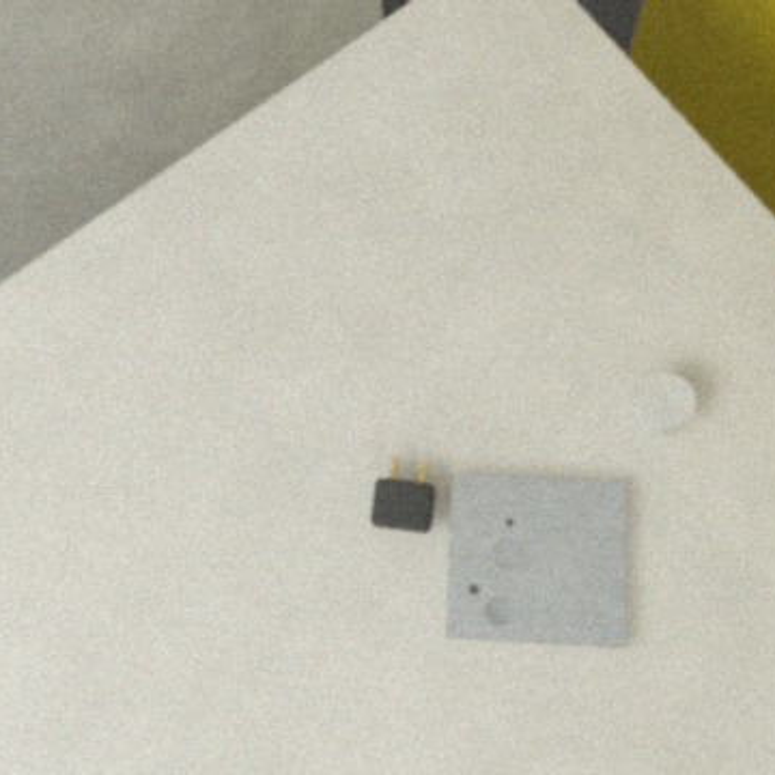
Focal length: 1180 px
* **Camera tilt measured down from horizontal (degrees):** 74°
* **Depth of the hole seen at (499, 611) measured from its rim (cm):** 0.6 centimetres
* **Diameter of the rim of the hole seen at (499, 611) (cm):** 1.8 centimetres
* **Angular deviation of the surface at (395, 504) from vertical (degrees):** 90°
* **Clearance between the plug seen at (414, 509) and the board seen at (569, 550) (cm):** 1.0 centimetres
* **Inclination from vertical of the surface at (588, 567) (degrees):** 90°
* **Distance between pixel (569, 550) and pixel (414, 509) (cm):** 10.2 centimetres
